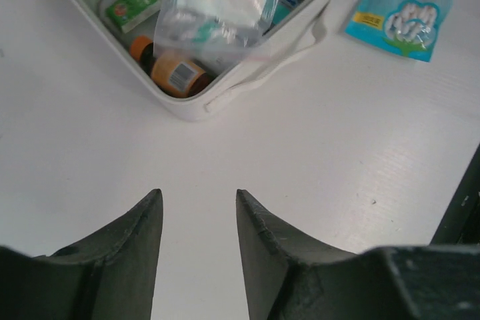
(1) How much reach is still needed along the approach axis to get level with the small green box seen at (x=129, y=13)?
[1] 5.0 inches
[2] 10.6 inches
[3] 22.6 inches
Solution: [2] 10.6 inches
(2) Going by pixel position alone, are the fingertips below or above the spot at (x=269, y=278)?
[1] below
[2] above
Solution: [2] above
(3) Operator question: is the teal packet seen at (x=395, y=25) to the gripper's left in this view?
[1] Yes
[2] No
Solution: [2] No
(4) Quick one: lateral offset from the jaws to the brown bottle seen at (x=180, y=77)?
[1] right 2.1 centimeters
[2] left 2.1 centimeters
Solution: [2] left 2.1 centimeters
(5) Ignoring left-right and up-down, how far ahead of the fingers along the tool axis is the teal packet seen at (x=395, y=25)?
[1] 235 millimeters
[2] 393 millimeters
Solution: [1] 235 millimeters
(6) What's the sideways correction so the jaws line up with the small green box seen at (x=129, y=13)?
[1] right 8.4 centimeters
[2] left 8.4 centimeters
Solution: [2] left 8.4 centimeters
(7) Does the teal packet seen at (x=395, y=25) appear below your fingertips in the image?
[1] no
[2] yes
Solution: [1] no
